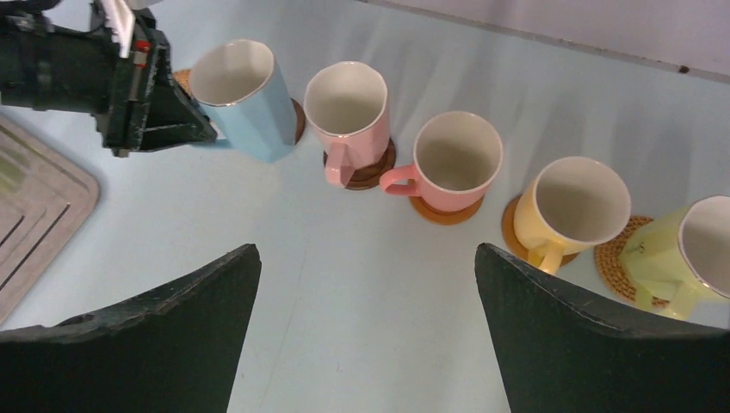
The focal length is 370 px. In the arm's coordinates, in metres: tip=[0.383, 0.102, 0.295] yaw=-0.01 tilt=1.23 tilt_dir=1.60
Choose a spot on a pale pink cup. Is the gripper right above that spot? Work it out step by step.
Pale pink cup: at (345, 95)
Going straight down, the gripper lands at: (392, 307)
Offset right in the image ≈ -0.043 m
Offset up in the image ≈ 0.210 m
Image right, in the arm's axes = (cos(yaw), sin(yaw)) = (cos(-0.01), sin(-0.01)) = (1.000, -0.010)
Image up, in the arm's axes = (-sin(yaw), cos(yaw)) = (0.010, 1.000)
Move = offset right × image right + offset up × image up = -0.043 × (1.000, -0.010) + 0.210 × (0.010, 1.000) = (-0.041, 0.210) m
Target = tip + move = (0.383, 0.102) + (-0.041, 0.210) = (0.342, 0.312) m
Distance to move = √((-0.041)² + 0.210²) = 0.214 m
Lined up (within 0.02 m)? 0.214 ≥ 0.02, so no
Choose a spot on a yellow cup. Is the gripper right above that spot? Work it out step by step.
Yellow cup: at (675, 254)
Going straight down, the gripper lands at: (392, 307)
Offset right in the image ≈ 0.230 m
Offset up in the image ≈ 0.030 m
Image right, in the arm's axes = (cos(yaw), sin(yaw)) = (cos(-0.01), sin(-0.01)) = (1.000, -0.010)
Image up, in the arm's axes = (-sin(yaw), cos(yaw)) = (0.010, 1.000)
Move = offset right × image right + offset up × image up = 0.230 × (1.000, -0.010) + 0.030 × (0.010, 1.000) = (0.230, 0.028) m
Target = tip + move = (0.383, 0.102) + (0.230, 0.028) = (0.613, 0.130) m
Distance to move = √(0.230² + 0.028²) = 0.232 m
Lined up (within 0.02 m)? 0.232 ≥ 0.02, so no
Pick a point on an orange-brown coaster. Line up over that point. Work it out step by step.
Orange-brown coaster: at (607, 253)
Going straight down, the gripper lands at: (392, 307)
Offset right in the image ≈ 0.233 m
Offset up in the image ≈ 0.054 m
Image right, in the arm's axes = (cos(yaw), sin(yaw)) = (cos(-0.01), sin(-0.01)) = (1.000, -0.010)
Image up, in the arm's axes = (-sin(yaw), cos(yaw)) = (0.010, 1.000)
Move = offset right × image right + offset up × image up = 0.233 × (1.000, -0.010) + 0.054 × (0.010, 1.000) = (0.234, 0.052) m
Target = tip + move = (0.383, 0.102) + (0.234, 0.052) = (0.617, 0.154) m
Distance to move = √(0.234² + 0.052²) = 0.240 m
Lined up before moving (within 0.02 m)? 0.240 ≥ 0.02, so no
